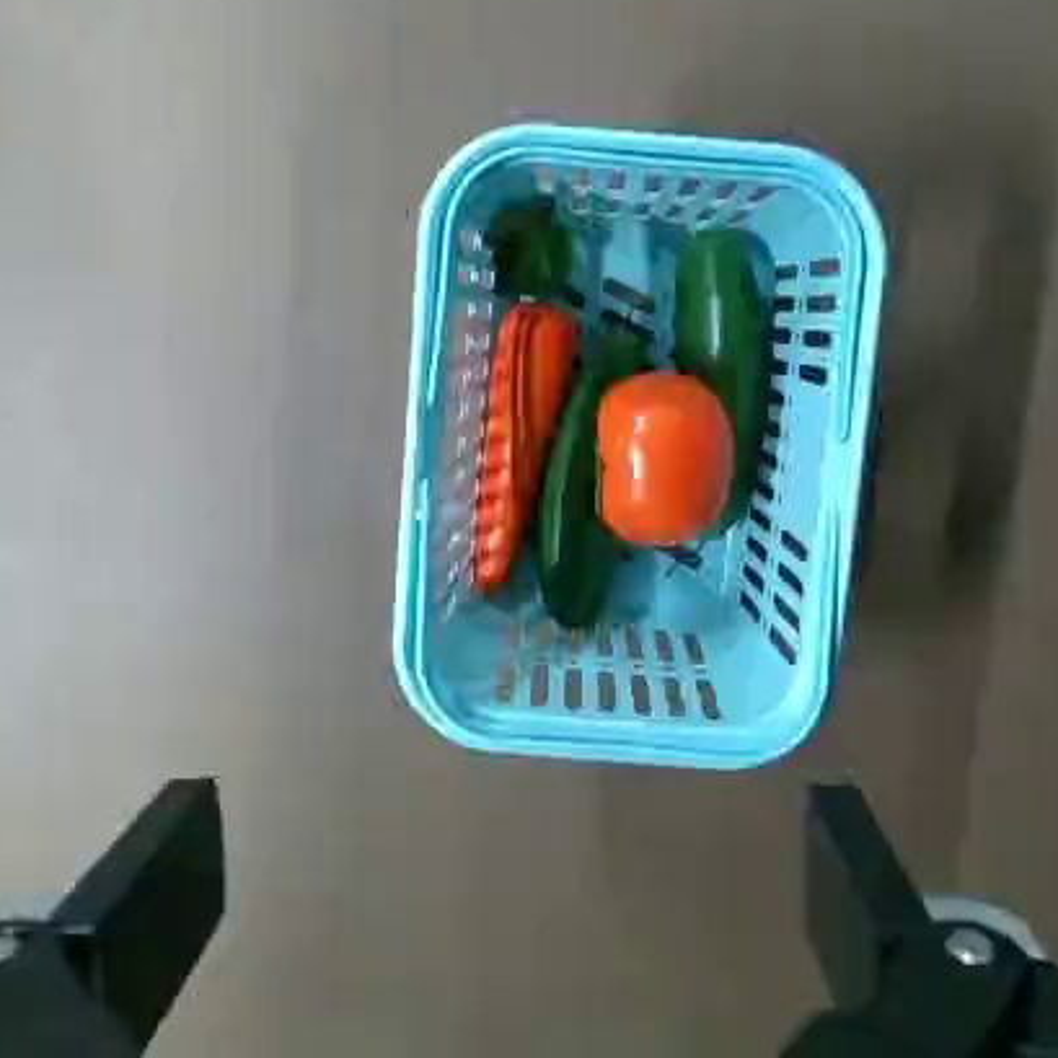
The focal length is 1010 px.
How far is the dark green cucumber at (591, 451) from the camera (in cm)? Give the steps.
True size ≈ 16.5 cm
Edges: (570, 627), (606, 332)
Size in pixels = √((606 − 570)² + (627 − 332)²) = 297 px
Depth = focal length × true size ÷ size in pixels = 1010 × 16.5 ÷ 297 = 56.1 cm
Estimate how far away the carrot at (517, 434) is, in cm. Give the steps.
True size ≈ 16.7 cm
Edges: (483, 591), (546, 305)
Size in pixels = √((546 − 483)² + (591 − 305)²) = 293 px
Depth = focal length × true size ÷ size in pixels = 1010 × 16.7 ÷ 293 = 57.6 cm
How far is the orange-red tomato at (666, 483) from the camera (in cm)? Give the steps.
True size ≈ 8.4 cm
Edges: (666, 373), (666, 544)
Size in pixels = 544 − 373 = 171 px
Depth = focal length × true size ÷ size in pixels = 1010 × 8.4 ÷ 171 = 49.6 cm
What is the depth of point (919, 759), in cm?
61.4
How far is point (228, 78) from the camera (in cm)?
55.8
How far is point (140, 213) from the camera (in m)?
0.567
